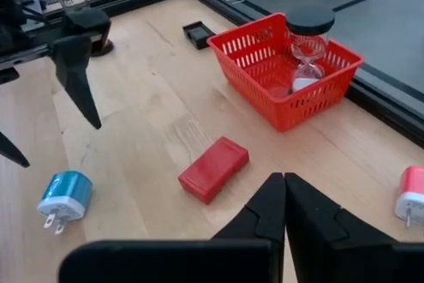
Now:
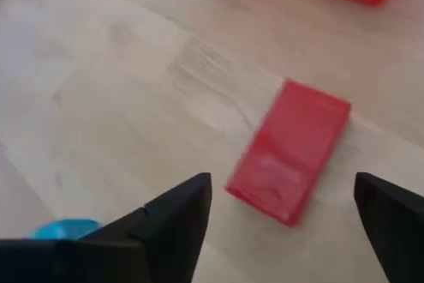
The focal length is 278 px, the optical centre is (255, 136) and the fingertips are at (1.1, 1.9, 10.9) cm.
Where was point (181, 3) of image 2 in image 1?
[191, 96]
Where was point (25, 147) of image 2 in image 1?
[74, 138]
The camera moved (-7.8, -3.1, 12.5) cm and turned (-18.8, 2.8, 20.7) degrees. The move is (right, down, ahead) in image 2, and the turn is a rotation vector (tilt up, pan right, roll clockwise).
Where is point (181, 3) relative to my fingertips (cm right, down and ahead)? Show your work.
Same point in image 1: (191, 96)
Lens distortion: small
With the camera's turn undone = (191, 96) rotated by (18.8, -2.8, -20.7) degrees = (141, 28)
Shift in x = 141 - 181 = -40 px
Pixels from centre = 141 - 255 = -114 px
Depth = (focal length * move right - pixels from centre * move ahead) / shift = (278 * (-7.8) - (-114) * 12.5) / (-40) = (-2168.4 - (-1425)) / (-40) = -743.4 / (-40) = 18.6 cm
Right of the camera = (x - centre x) * depth / focal length = (181 - 255) * 18.6 / 278 = -5.0 cm
Down from the camera = (y - centre y) * depth / focal length = (3 - 136) * 18.6 / 278 = -8.9 cm
From the fingertips = (right, down, depth) - fingertips = (-5.0, -8.9, 18.6) - (1.1, 1.9, 10.9) = (-6.1, -10.8, 7.7) cm
Would the fingertips close on that exact spot? no
